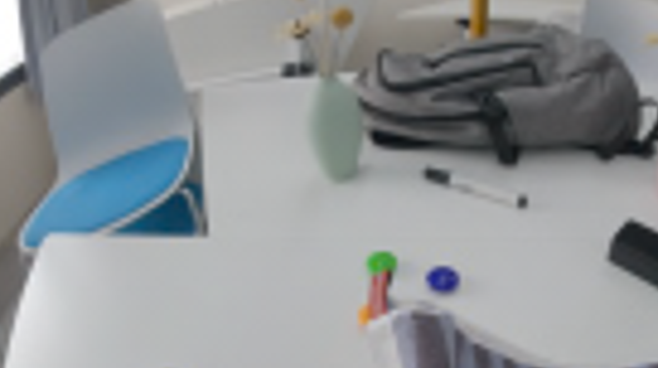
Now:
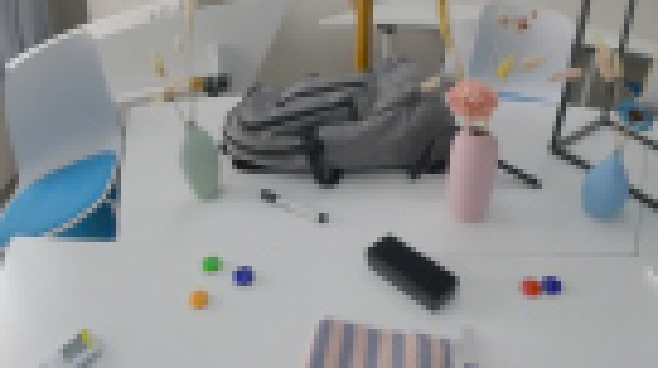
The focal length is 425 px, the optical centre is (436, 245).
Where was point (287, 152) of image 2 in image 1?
[456, 120]
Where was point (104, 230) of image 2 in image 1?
[178, 224]
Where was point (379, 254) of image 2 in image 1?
[629, 243]
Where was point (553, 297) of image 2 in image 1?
out of view
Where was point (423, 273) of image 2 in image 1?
out of view
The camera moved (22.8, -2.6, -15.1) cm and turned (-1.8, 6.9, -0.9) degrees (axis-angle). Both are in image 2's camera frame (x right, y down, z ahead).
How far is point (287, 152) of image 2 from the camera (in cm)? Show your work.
In image 1: (456, 120)
Lens distortion: too large to triangulate
Depth: about 72.0 cm
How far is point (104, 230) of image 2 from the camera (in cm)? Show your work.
In image 1: (178, 224)
Lens distortion: too large to triangulate
Depth: about 76.7 cm
